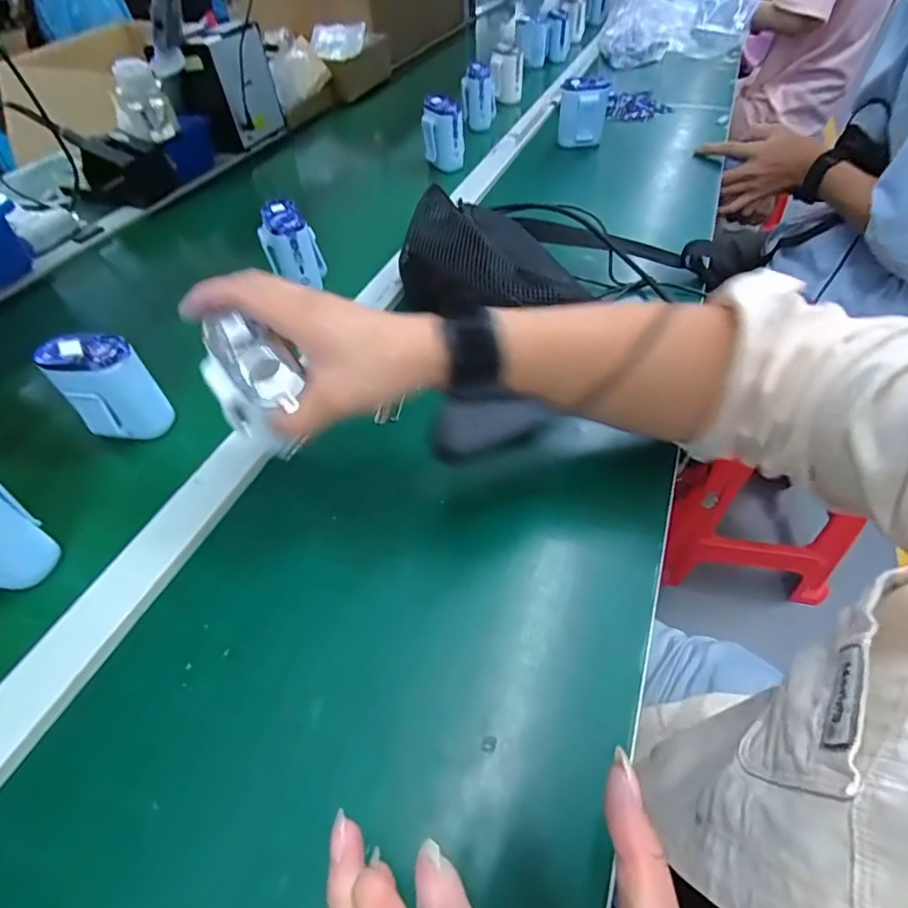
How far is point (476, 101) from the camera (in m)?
0.83
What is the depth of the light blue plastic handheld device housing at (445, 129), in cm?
74.9
